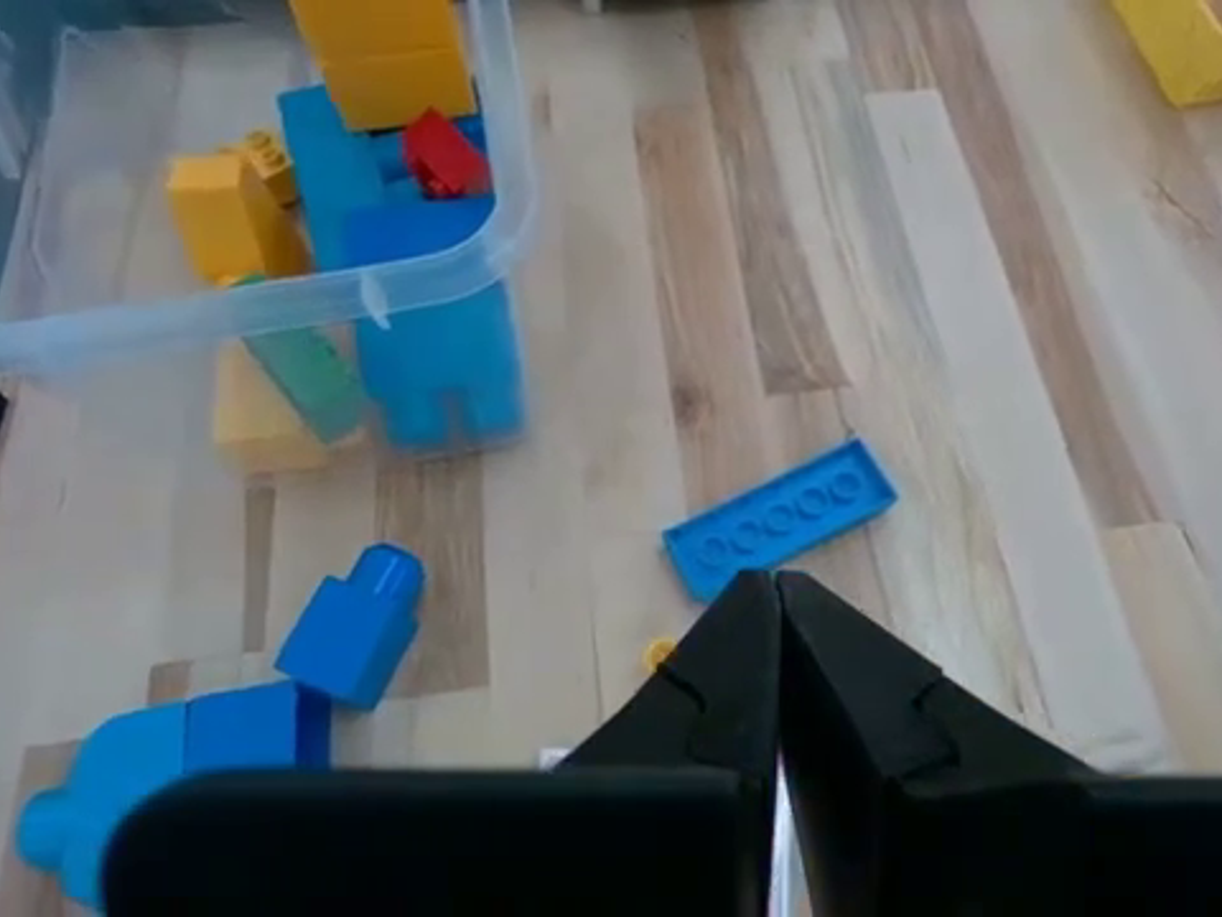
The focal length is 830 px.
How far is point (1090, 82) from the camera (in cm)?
47.1
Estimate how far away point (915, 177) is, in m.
0.441
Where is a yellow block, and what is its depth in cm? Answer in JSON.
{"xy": [243, 240], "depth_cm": 35.7}
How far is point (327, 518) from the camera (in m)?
0.355
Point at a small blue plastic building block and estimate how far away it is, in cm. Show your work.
Pixel: (831, 495)
Edges: (679, 570), (879, 469)
Span in pixels = sqrt((879 - 679)^2 + (570 - 469)^2) = 224 px
Physical span ≈ 9.7 cm
Distance from the camera = focal length * physical span / span in pixels = 830 * 9.7 / 224 = 35.9 cm
